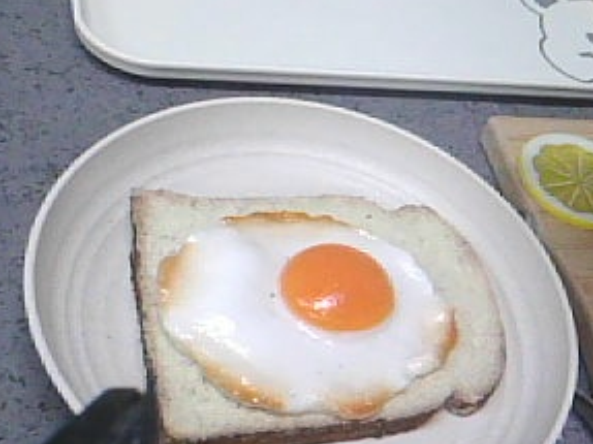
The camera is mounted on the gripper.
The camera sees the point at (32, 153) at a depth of 0.407 metres.
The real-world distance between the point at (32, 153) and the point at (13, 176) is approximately 0.015 metres.
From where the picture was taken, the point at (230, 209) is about 0.380 metres away.
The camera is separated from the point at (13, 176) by 0.396 metres.
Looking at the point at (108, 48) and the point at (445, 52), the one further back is the point at (445, 52).
